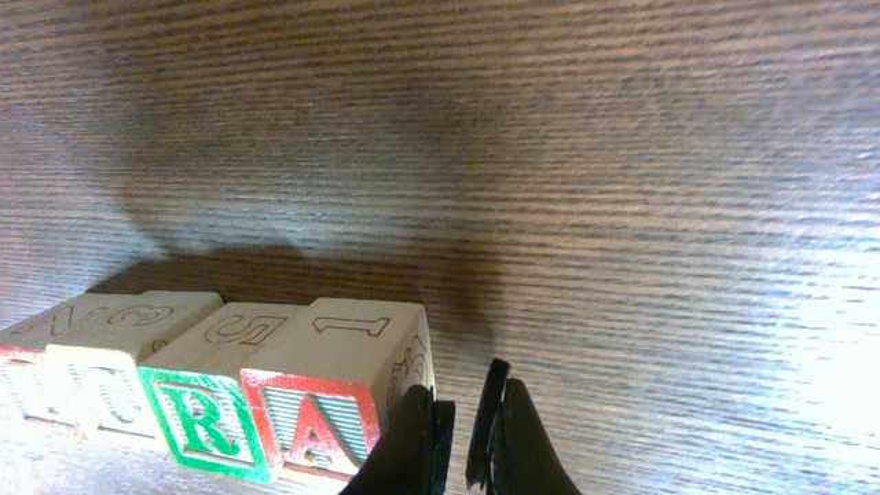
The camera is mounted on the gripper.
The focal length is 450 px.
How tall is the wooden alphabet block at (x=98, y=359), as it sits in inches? 1.2 inches
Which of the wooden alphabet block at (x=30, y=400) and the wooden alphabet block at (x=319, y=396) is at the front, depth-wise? The wooden alphabet block at (x=319, y=396)
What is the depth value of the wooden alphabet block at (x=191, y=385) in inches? 3.8 inches
